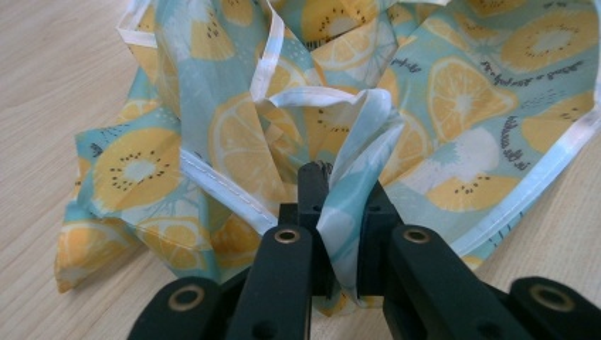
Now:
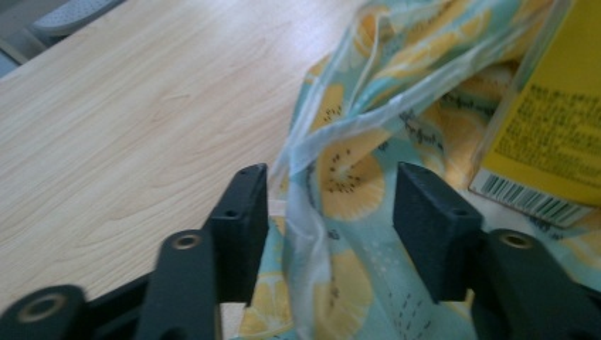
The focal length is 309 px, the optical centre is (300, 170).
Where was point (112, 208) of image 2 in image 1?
[8, 100]
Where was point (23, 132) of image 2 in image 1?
out of view
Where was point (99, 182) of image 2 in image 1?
out of view
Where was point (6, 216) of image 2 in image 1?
out of view
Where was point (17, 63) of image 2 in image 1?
out of view
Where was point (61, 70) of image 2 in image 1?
out of view
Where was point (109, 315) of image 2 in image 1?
on the gripper
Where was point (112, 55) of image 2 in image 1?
out of view
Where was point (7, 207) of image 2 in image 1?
out of view
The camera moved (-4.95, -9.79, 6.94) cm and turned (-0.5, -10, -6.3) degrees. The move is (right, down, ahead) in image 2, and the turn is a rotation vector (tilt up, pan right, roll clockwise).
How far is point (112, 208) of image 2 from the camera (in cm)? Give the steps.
Same point in image 1: (8, 100)
Lens distortion: small
With the camera's turn undone = (8, 100) rotated by (0.5, 10, 6.3) degrees = (104, 81)
Shift in y = 81 - 208 = -127 px
Pixels from centre = 81 - 170 = -89 px
Depth = (focal length * move down - pixels from centre * move ahead) / shift = (309 * (-9.79) - (-89) * 6.94) / (-127) = (-3025.11 - (-617.66)) / (-127) = -2407.45 / (-127) = 19.0 cm
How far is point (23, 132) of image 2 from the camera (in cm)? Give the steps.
Same point in image 1: out of view, so can't triangulate
Depth by eye: about 24.5 cm
